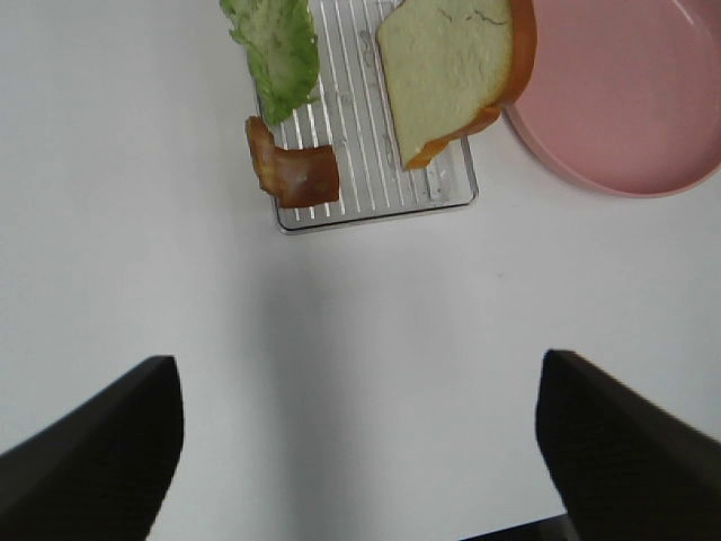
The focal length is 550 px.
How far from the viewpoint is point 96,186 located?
14.44 inches

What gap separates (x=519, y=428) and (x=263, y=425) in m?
0.180

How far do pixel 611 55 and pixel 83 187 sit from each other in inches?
15.92

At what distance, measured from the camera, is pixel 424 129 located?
36.9cm

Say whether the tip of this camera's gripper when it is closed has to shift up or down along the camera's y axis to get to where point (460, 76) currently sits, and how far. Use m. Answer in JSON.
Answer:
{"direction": "up", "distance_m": 0.132}

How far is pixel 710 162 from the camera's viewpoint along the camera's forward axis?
425 mm

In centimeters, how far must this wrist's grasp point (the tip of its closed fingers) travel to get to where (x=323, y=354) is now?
26.2

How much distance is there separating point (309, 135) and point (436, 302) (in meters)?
0.150

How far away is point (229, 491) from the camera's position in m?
0.357

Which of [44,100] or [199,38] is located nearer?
[44,100]

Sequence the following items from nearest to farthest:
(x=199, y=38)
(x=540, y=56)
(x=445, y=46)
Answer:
(x=445, y=46) < (x=199, y=38) < (x=540, y=56)

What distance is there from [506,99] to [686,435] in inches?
9.83

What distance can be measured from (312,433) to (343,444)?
0.072 feet

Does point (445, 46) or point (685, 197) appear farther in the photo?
point (685, 197)

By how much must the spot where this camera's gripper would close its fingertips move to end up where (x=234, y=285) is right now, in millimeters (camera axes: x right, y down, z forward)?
(-83, -5, 253)

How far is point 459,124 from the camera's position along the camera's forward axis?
335mm

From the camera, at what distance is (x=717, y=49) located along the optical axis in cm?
44.9

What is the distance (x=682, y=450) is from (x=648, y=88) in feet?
1.441

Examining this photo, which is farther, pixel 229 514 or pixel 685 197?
pixel 685 197

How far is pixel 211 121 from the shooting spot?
387mm

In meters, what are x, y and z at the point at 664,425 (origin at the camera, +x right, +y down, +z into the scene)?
(0.047, 0.028, 0.087)

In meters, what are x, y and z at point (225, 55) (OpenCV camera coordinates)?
(-0.094, -0.135, 0.396)

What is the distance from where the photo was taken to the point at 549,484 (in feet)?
1.298

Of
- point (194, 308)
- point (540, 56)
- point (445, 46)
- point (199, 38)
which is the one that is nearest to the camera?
point (445, 46)

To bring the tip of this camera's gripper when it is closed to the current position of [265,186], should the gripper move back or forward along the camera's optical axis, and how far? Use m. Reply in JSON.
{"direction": "forward", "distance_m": 0.182}

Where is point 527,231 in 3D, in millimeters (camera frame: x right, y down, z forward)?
(127, -11, 418)

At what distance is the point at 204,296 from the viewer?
0.369 meters
